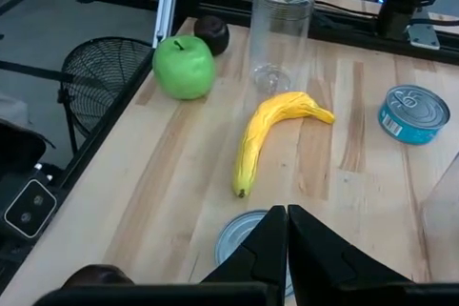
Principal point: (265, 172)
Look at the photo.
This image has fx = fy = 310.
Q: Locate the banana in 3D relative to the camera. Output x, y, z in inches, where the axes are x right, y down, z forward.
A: (1.4, -3.2, 15.7)
